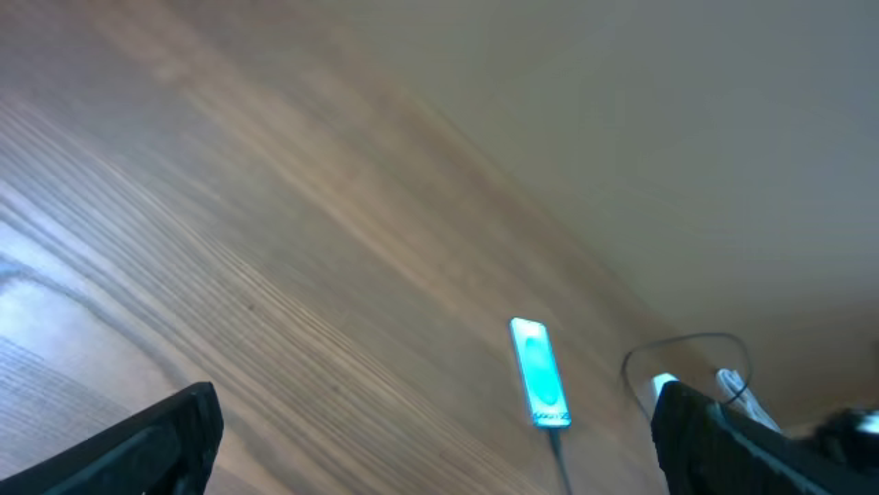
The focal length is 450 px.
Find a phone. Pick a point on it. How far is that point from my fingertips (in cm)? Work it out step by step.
Where the fingertips would meet: at (436, 406), depth ≈ 9.5 cm
Phone: at (541, 378), depth ≈ 58.7 cm
Forward = object depth - fingertip depth = 58.7 - 9.5 = 49.2 cm
Right of the fingertips ≈ 13.4 cm
Down from the fingertips ≈ 13.7 cm
Total distance = sqrt(forward^2 + right^2 + down^2) = sqrt(49.2^2 + 13.4^2 + 13.7^2) = 52.8 cm
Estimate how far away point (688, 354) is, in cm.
94.4
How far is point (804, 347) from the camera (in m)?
0.902
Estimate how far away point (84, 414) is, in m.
0.284
